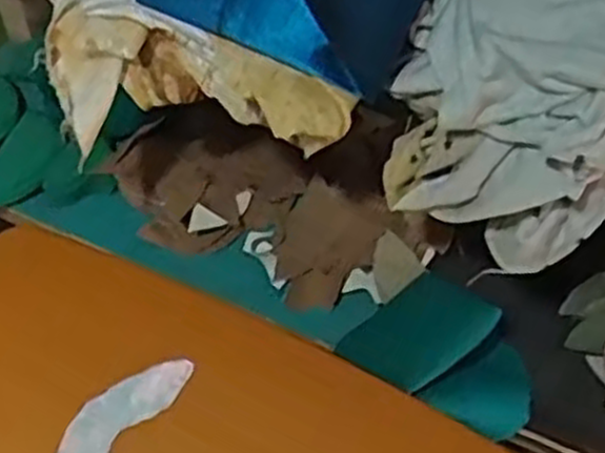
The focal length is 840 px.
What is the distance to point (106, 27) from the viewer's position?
0.585m

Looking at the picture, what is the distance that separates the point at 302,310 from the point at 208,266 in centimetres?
9.5

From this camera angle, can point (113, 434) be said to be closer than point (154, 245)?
Yes

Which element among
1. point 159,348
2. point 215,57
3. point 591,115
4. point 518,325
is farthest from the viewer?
point 518,325

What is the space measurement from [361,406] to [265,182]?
0.290 metres

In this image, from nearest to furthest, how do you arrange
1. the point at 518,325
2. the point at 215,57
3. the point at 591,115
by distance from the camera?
the point at 591,115, the point at 215,57, the point at 518,325

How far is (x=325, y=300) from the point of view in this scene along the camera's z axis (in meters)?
0.763

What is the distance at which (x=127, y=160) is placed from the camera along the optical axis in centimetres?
82.0

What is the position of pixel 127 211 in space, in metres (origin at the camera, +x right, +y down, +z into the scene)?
(-0.168, -0.014, 0.807)

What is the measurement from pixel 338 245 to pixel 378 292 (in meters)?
0.061

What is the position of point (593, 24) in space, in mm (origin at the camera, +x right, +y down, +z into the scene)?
(166, -115, 485)

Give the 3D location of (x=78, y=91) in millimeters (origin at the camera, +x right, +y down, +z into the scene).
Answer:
(-165, -98, 616)

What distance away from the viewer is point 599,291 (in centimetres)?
72.8

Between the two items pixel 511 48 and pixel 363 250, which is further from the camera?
pixel 363 250

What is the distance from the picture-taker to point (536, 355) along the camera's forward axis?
2.402 ft

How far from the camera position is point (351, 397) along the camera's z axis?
23.71 inches

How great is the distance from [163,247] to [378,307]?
0.209m

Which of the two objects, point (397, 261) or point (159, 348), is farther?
point (397, 261)

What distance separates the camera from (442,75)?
20.72 inches

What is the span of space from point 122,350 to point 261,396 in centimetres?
11.2

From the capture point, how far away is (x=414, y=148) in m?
0.572

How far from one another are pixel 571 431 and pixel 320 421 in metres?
0.235

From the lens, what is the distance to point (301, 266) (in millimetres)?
779
